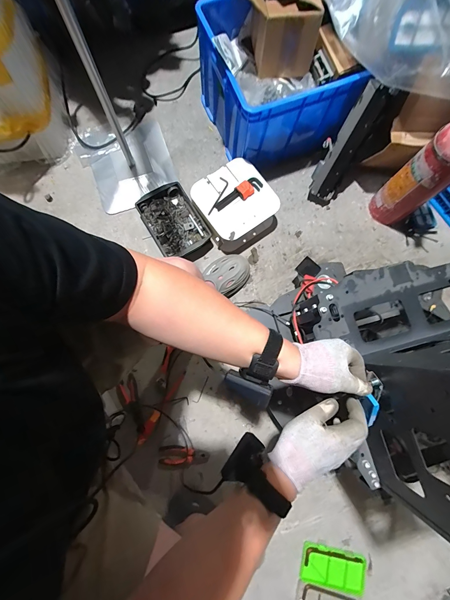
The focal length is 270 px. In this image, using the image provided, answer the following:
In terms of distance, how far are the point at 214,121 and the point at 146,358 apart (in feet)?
3.111

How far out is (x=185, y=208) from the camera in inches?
38.52

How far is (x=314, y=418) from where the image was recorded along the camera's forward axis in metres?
0.390

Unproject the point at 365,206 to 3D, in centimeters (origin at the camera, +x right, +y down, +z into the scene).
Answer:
(53.9, -35.9, 104.6)

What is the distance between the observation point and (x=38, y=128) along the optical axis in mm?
860

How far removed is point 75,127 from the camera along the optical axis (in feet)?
3.340

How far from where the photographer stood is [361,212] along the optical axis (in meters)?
1.038

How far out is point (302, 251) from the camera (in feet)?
3.298

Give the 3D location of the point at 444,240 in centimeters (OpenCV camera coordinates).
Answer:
(81.1, -22.0, 101.5)

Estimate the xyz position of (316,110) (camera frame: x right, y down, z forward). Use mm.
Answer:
(291, -603, 869)

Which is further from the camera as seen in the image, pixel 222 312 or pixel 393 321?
pixel 393 321

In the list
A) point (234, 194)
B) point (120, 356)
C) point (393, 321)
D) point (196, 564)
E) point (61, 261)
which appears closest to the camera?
point (61, 261)

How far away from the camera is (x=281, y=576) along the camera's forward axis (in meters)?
0.801

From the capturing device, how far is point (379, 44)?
706mm

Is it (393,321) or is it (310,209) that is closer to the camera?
(393,321)

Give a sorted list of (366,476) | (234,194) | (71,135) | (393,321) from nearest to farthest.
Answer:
(366,476) → (393,321) → (234,194) → (71,135)

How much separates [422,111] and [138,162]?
91.8 cm

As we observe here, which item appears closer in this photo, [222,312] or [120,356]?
[222,312]

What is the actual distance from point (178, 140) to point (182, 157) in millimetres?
77

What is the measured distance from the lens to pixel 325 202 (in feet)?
3.386

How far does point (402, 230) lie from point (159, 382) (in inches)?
40.54

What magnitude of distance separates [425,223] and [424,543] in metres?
1.052

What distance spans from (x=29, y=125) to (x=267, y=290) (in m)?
0.918
